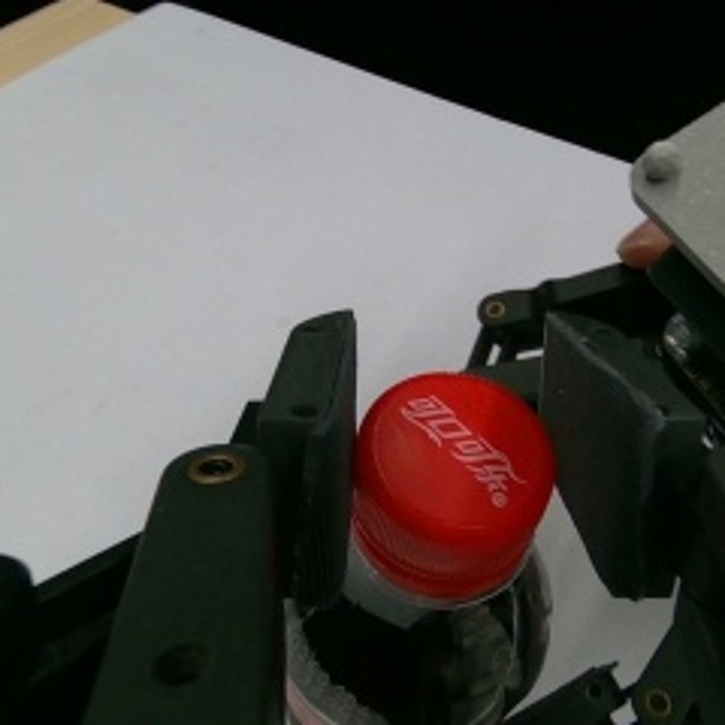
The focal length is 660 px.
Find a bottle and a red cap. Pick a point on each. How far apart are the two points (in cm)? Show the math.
Bottle: pixel (421, 654), depth ≈ 12.9 cm
Red cap: pixel (454, 460), depth ≈ 9.3 cm
Gap in the image plane ≈ 4.4 cm
Depth gap = 12.9 - 9.3 = 3.6 cm
Total distance = √(gap in the image plane² + depth gap²) = √(4.4² + 3.6²) = 5.7 cm
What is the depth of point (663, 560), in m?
0.082
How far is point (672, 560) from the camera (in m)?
0.082
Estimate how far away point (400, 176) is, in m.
0.430
